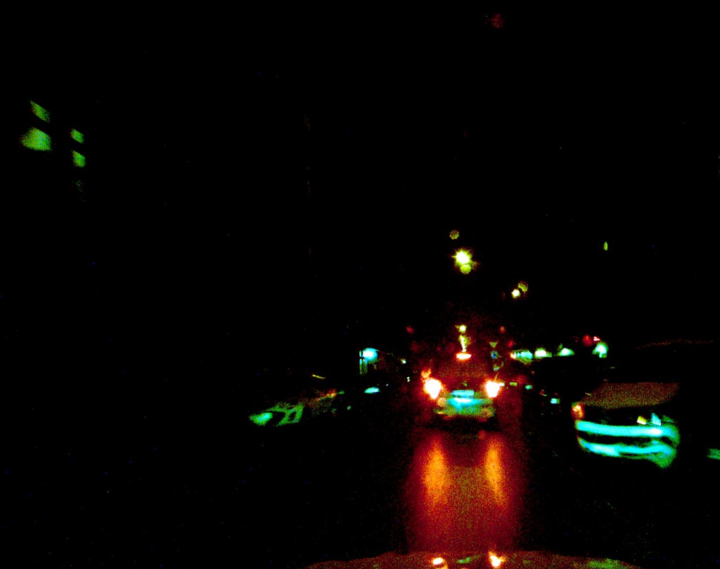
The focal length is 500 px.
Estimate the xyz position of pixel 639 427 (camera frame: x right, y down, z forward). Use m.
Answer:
(3.65, 1.81, 5.84)

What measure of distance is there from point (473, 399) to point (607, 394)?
6034mm

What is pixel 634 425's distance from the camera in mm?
5926

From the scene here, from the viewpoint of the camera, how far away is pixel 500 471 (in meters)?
6.73

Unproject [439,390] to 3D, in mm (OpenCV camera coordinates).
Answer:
(2050, 2719, 12736)

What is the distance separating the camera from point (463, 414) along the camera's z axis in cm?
1245

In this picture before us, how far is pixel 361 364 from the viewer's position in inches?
1511

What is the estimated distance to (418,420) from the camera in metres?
14.3

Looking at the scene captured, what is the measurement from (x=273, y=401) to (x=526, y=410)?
9.00 meters

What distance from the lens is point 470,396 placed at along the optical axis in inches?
492

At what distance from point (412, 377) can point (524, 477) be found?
111ft

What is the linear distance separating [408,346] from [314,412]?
59.5m

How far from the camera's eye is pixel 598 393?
6803mm

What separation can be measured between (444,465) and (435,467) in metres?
0.25

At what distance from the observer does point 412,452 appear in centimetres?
874

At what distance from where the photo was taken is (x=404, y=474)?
7.16m

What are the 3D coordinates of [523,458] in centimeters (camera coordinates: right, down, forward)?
(266, 281, 762)
